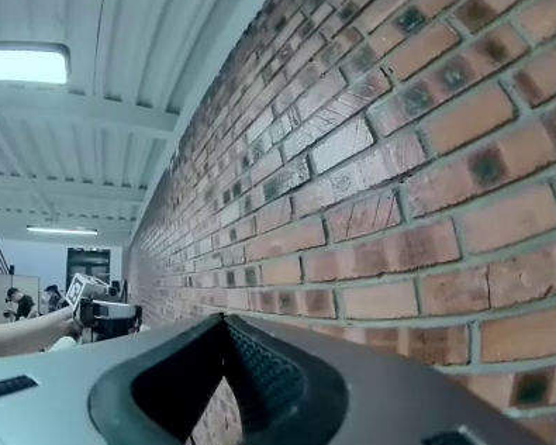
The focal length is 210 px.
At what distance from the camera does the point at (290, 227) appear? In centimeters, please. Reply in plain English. The depth is 42.8 cm.
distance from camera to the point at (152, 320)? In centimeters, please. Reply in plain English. The point at (152, 320) sits about 145.3 cm away.
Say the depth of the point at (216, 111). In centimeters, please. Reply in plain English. The camera is 72.4 cm from the point at (216, 111).
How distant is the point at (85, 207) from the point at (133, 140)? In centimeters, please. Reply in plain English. My estimate is 203.2 cm.
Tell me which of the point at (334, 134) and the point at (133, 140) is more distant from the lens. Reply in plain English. Looks like the point at (133, 140).
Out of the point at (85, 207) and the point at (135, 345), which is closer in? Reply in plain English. It looks like the point at (135, 345) is nearer.
